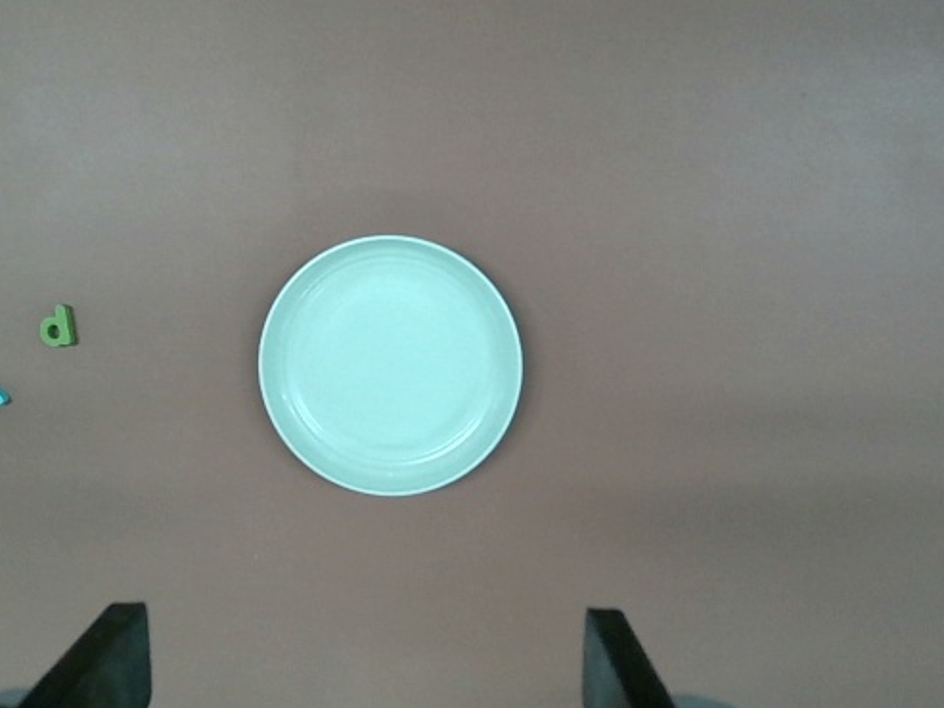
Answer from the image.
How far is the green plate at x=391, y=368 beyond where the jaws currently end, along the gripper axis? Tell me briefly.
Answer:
About 41.3 centimetres.
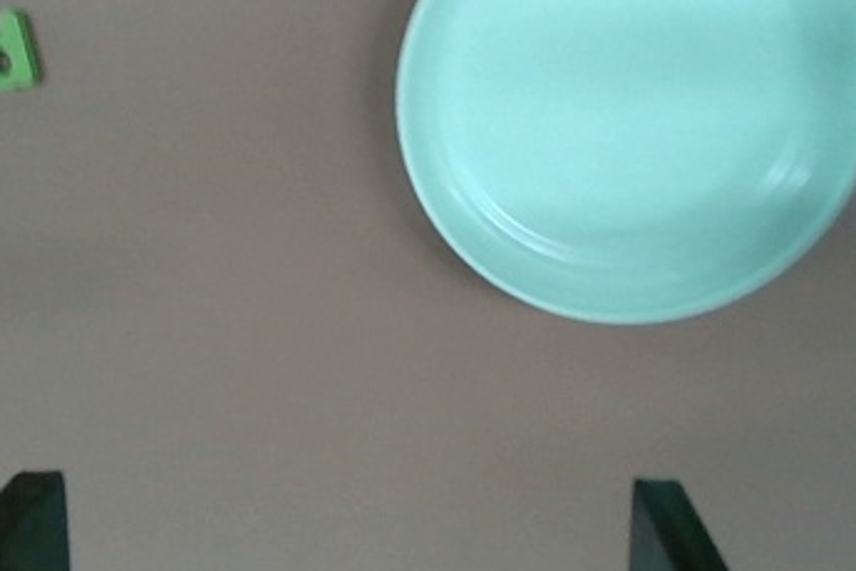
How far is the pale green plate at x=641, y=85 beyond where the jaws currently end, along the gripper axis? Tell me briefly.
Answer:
About 25.4 centimetres.
